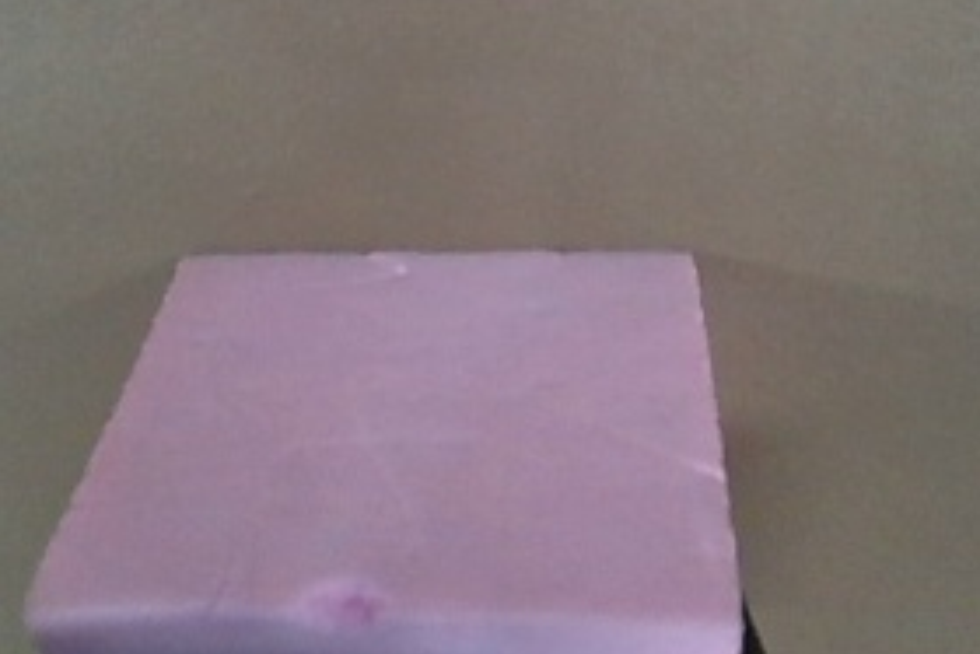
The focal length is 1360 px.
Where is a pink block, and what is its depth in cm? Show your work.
Position in the image: (383, 603)
Endpoints: (33, 622), (740, 622)
Size in pixels = 740 - 33 = 707 px
Actual size ~ 6.0 cm
Depth = focal length * actual size / size in pixels = 1360 * 6.0 / 707 = 11.5 cm
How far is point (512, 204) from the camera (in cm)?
15.8
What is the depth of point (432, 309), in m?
0.151
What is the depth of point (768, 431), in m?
0.172
